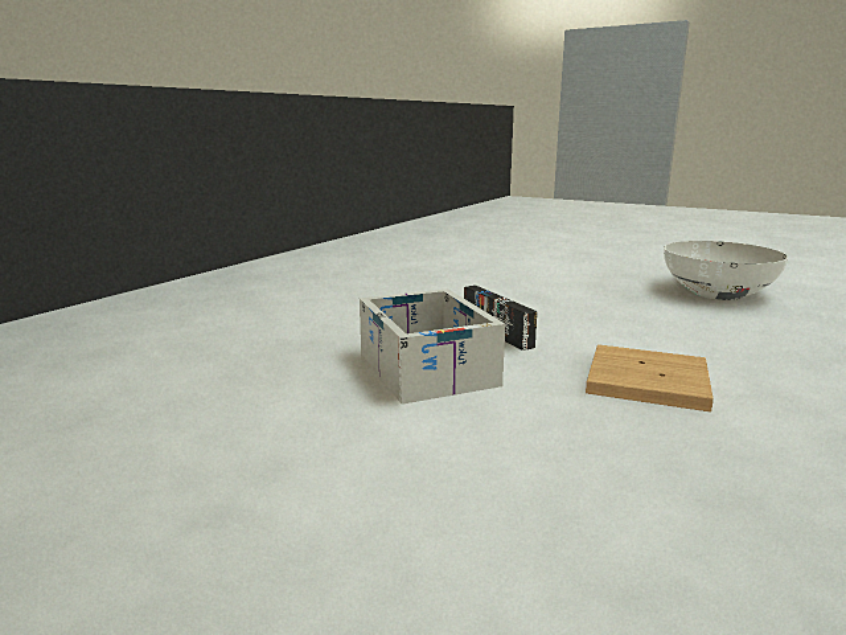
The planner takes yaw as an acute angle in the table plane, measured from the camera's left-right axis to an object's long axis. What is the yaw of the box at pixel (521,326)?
62°
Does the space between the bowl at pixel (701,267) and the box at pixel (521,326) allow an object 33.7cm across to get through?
Nope
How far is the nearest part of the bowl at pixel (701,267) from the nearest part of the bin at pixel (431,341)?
28.8cm
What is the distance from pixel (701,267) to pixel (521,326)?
24.8cm
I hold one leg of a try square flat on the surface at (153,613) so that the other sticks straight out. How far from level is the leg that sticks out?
90°
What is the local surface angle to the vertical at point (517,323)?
0°
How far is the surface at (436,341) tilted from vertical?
0°
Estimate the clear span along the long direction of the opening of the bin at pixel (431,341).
9.0cm
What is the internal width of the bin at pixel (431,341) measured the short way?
6.7cm
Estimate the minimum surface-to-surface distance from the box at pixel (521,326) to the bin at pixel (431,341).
4.5cm
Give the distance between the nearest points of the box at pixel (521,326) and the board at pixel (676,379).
5.1cm
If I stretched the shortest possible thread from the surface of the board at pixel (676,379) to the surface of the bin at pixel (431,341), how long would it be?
6.0cm
